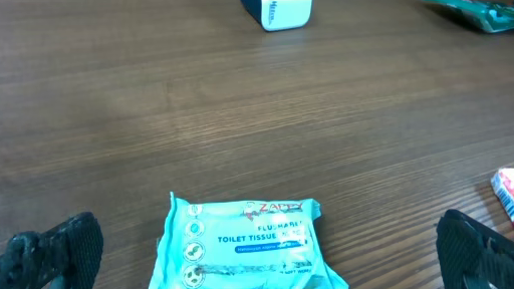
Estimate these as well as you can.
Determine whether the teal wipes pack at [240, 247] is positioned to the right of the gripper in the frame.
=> no
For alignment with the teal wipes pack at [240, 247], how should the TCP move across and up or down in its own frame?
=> 2.0 centimetres to the left; 10.5 centimetres down
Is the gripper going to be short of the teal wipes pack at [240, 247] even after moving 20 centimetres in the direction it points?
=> no
